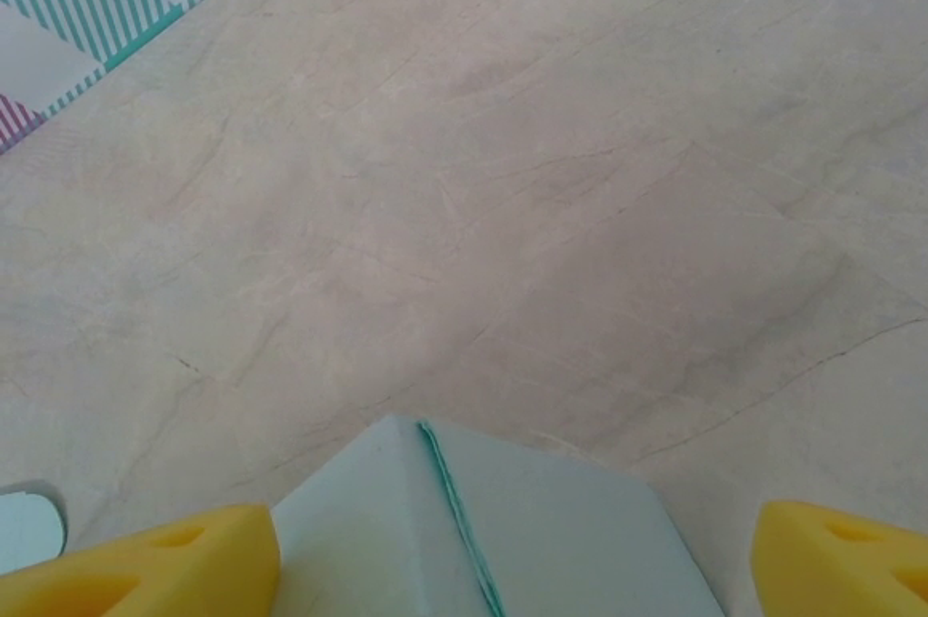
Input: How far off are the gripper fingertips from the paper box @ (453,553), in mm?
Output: 12 mm
